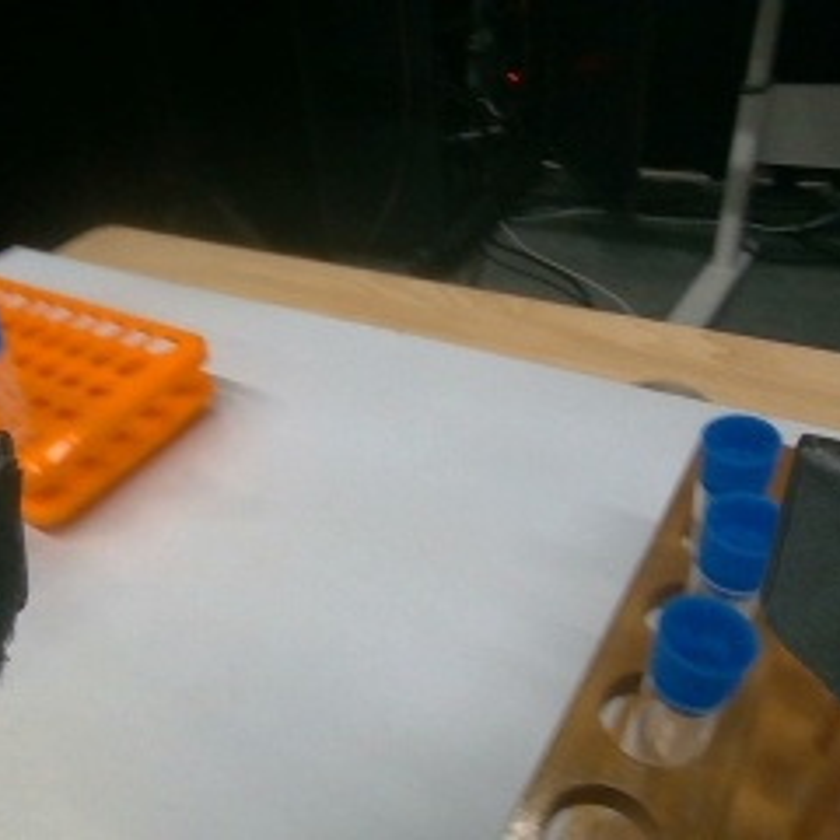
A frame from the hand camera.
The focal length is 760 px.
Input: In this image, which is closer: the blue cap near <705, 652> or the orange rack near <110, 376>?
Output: blue cap
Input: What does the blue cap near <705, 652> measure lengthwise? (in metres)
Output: 0.021
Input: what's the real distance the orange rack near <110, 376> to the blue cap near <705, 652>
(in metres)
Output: 0.312
